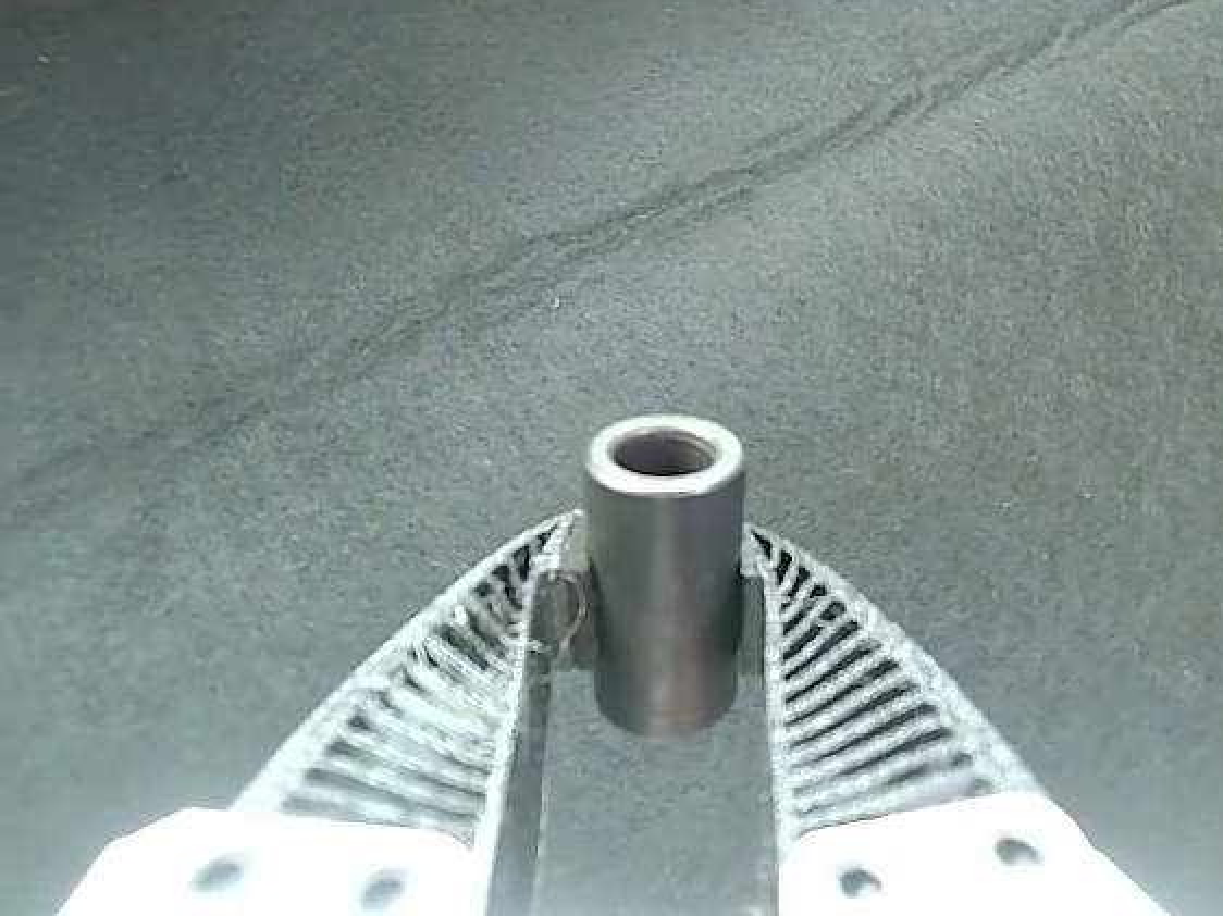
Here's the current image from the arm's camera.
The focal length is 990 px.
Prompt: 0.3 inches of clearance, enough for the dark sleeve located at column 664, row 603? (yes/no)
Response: No.

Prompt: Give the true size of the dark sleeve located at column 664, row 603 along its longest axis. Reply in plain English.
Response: The estimated length of the dark sleeve located at column 664, row 603 is 1.6 inches.

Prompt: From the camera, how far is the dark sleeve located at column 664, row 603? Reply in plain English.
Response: Along the camera's viewing axis, the dark sleeve located at column 664, row 603 is 4.7 inches out.

